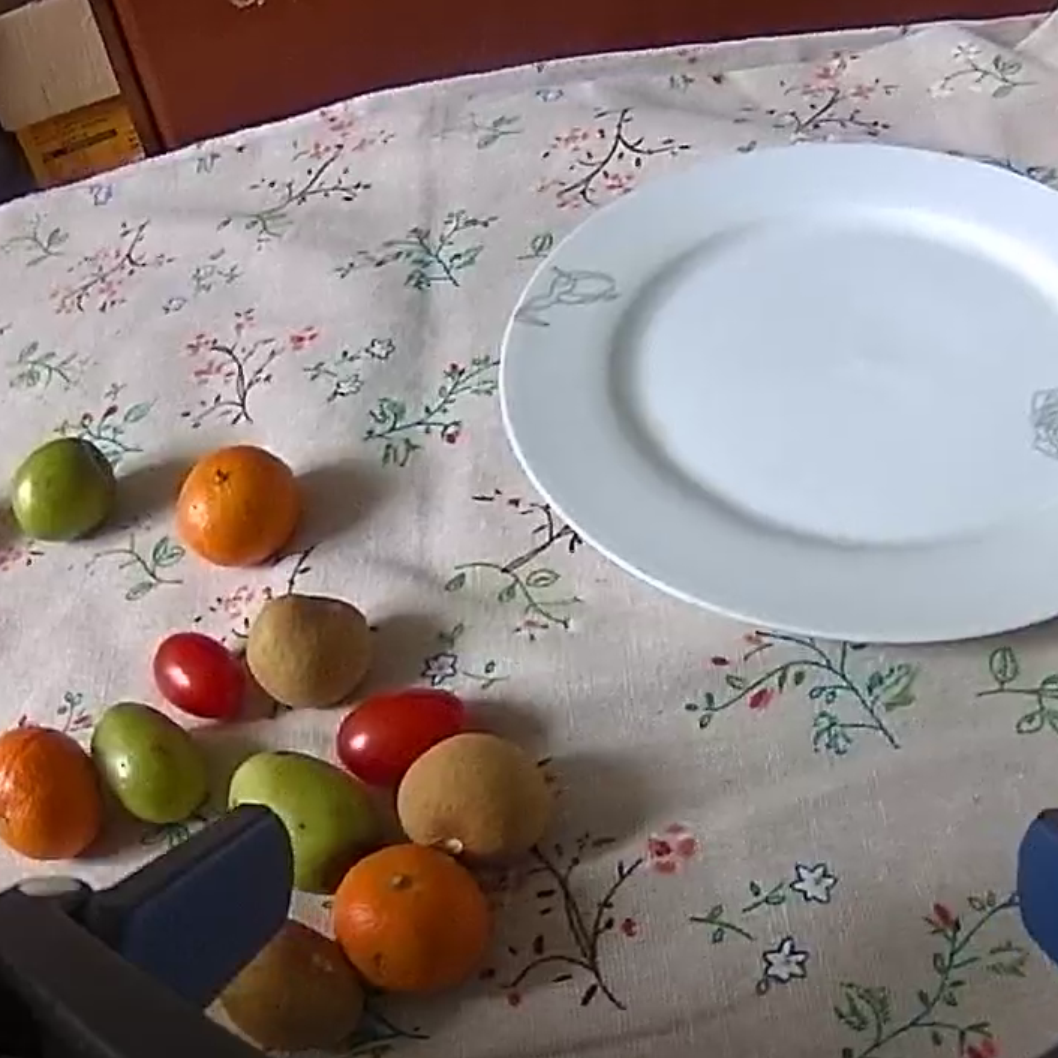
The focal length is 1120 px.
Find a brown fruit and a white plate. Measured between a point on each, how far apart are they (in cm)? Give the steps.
Brown fruit: at (474, 794), depth ≈ 21.5 cm
White plate: at (832, 388), depth ≈ 30.6 cm
Gap across the image ≈ 12.7 cm
Depth gap = 30.6 - 21.5 = 9.1 cm
Straight-line distance = √(gap across the image² + depth gap²) = √(12.7² + 9.1²) = 15.6 cm
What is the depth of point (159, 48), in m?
0.406
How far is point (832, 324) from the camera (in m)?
0.324
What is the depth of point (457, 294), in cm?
35.8
